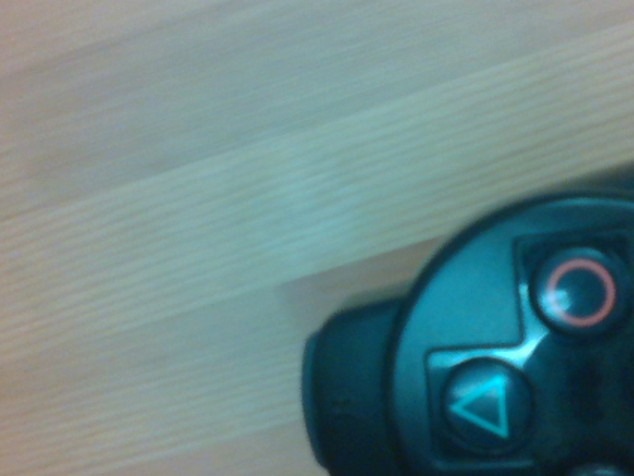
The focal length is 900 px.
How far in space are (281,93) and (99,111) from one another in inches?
2.19

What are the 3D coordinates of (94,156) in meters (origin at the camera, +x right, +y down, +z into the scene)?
(-0.067, -0.025, 0.279)

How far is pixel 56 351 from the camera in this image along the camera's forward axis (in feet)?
0.94

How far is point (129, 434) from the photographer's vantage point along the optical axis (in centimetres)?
28.6

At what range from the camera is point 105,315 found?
28.3 cm

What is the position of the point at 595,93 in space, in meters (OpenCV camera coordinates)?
(0.081, -0.042, 0.259)

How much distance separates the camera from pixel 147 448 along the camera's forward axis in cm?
28.6

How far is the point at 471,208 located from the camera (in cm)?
26.7

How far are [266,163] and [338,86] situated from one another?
0.03 meters

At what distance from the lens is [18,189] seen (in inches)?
11.13

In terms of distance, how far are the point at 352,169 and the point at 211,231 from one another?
0.153 ft

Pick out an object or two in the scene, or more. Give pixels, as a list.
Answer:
- gamepad (601, 400)

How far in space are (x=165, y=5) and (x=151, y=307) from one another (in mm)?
91

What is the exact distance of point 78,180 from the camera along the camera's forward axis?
28.0cm

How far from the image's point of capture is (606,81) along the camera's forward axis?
0.26 metres
